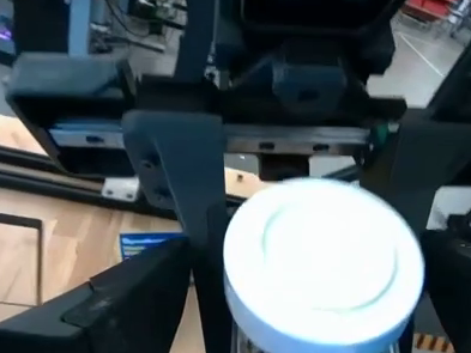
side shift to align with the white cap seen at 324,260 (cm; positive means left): -0.3
